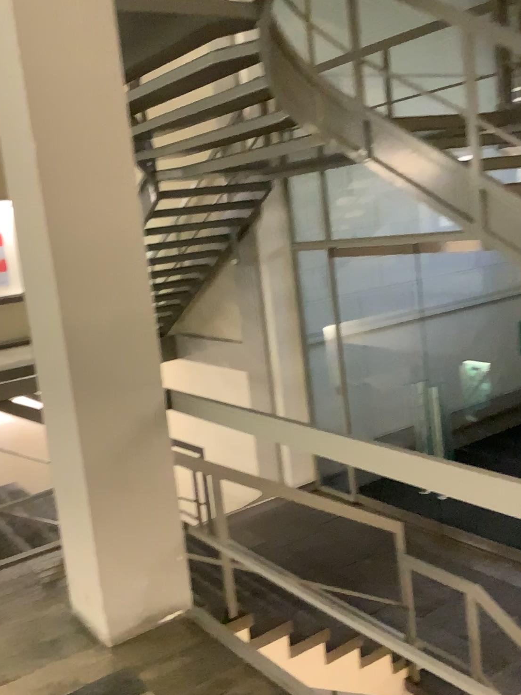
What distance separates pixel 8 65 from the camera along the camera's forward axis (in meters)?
2.53

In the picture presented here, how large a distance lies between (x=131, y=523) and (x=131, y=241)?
1.07 metres

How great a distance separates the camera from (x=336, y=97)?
4857mm

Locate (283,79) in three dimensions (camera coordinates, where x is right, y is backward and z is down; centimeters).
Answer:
(15, -474, -169)

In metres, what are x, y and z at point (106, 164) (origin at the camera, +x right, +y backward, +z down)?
(-0.56, -2.71, -0.67)

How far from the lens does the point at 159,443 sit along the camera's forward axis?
9.72ft

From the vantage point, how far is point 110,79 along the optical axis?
2.72 metres

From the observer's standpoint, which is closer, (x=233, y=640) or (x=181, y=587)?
(x=233, y=640)

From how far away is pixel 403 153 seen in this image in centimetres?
446

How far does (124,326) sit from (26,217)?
528 millimetres

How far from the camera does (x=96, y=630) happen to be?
287 centimetres

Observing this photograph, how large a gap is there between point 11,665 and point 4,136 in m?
1.90

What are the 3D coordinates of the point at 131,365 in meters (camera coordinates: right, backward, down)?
(-0.48, -2.83, 0.07)

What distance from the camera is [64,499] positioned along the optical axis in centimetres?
285

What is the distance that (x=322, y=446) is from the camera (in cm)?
213

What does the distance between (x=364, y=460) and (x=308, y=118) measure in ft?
11.1

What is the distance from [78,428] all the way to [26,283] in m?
0.55

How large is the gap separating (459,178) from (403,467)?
2734 millimetres

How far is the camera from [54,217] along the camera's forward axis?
2.61 metres
